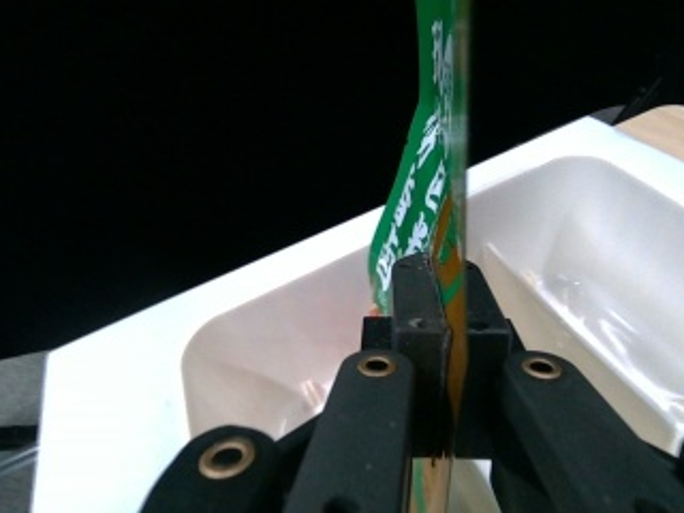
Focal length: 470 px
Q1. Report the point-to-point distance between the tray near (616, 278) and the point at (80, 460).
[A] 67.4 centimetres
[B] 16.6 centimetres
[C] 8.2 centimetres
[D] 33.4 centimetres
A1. [D] 33.4 centimetres

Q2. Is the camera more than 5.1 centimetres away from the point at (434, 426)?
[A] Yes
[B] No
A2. [A] Yes

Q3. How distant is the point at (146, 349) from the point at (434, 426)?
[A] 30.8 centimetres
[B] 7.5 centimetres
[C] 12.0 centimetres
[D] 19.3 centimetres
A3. [A] 30.8 centimetres

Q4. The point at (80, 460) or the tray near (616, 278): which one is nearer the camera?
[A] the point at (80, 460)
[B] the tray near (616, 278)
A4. [B] the tray near (616, 278)

